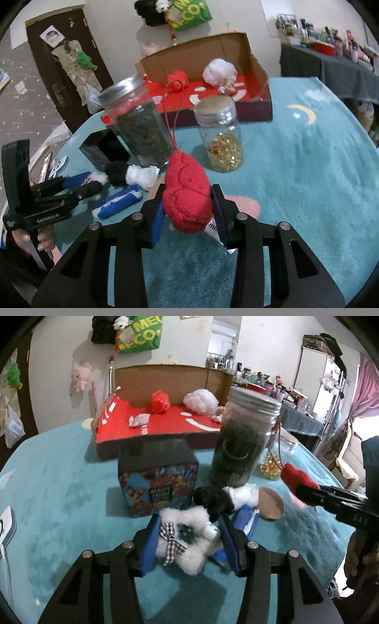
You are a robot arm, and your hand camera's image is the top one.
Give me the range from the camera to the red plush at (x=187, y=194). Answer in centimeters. That's 9.9 cm.
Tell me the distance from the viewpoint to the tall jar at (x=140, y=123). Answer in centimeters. Roughly 14.9 cm from the viewpoint.
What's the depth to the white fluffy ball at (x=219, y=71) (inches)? I'd say 12.5 in.
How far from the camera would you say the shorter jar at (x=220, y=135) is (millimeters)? The depth is 134 mm.
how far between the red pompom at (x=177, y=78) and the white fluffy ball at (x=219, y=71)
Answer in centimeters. Around 12.6 cm, point to point.
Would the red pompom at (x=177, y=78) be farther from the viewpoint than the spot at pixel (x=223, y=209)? yes
